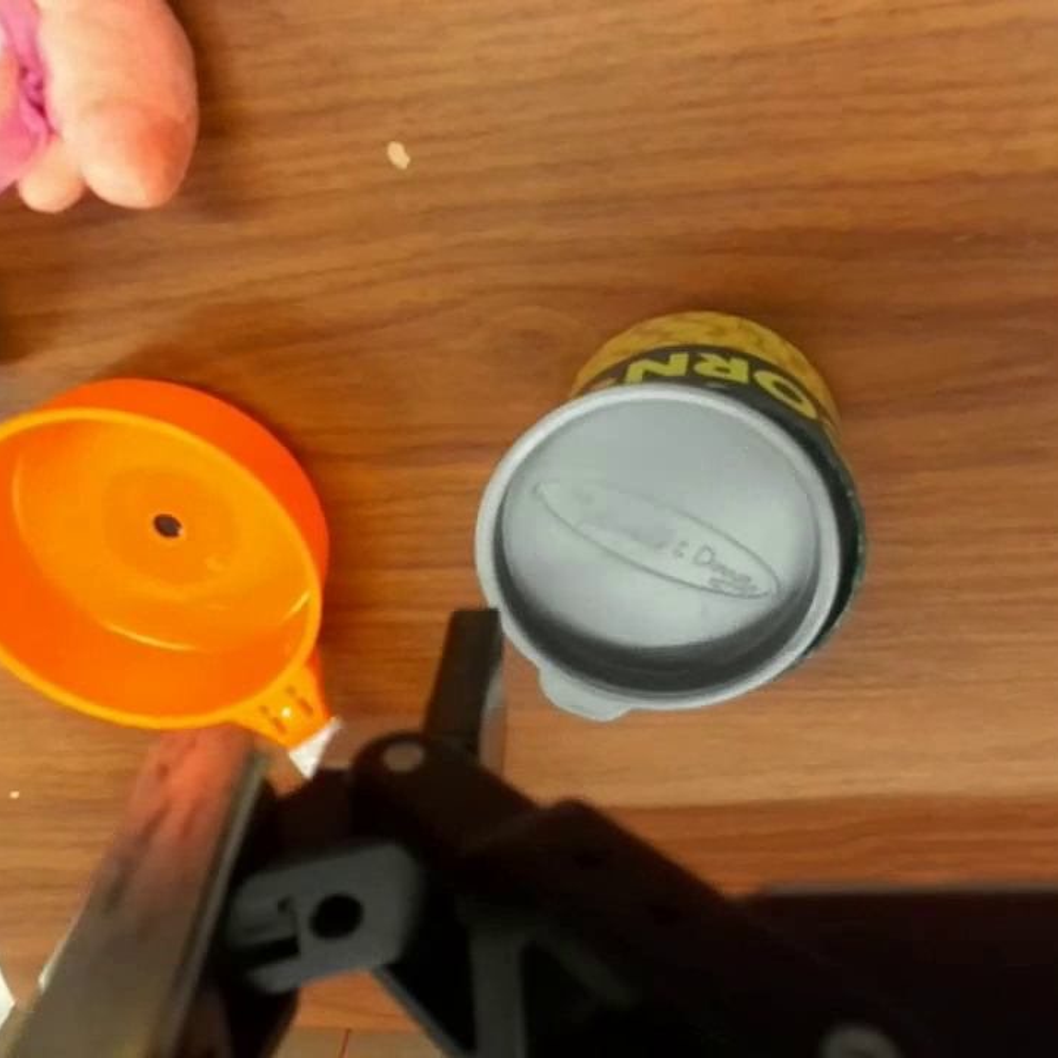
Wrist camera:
### If the items were listed from top to bottom as they appear in the image, would the pale salmon-pink plush toy come before the lid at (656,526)?
A) yes
B) no
A) yes

### Pick the item nearer the photo's left edge: the lid or the pale salmon-pink plush toy?
A) the lid
B) the pale salmon-pink plush toy
B) the pale salmon-pink plush toy

### Which side of the pale salmon-pink plush toy, left or right in the camera view, faces away from the lid?
A) left
B) right
A) left

### Suppose you tipped the photo onto its side so its top edge faced right. Which of the pale salmon-pink plush toy or the lid would sit nearer the right edge?
A) the pale salmon-pink plush toy
B) the lid
A) the pale salmon-pink plush toy

